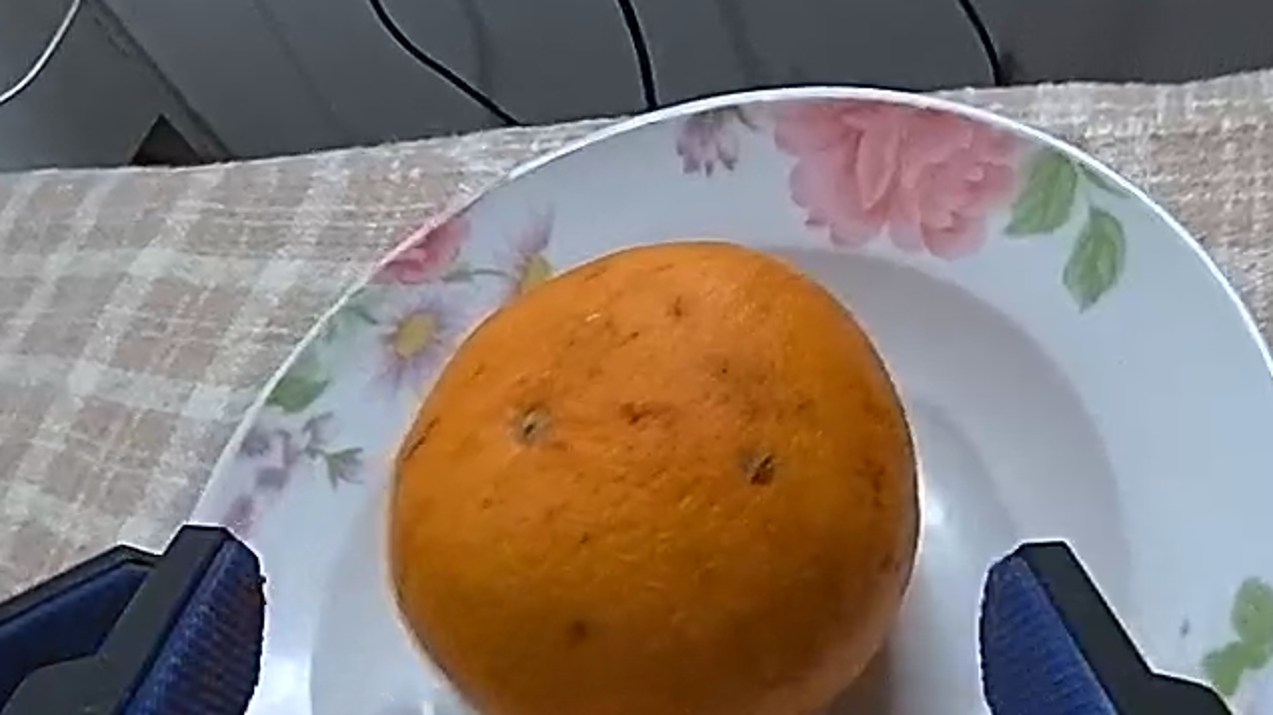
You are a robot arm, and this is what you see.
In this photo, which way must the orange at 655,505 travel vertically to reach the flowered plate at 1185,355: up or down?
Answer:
up
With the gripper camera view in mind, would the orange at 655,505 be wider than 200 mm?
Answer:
no
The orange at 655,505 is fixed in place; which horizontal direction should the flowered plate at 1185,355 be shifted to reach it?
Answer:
left
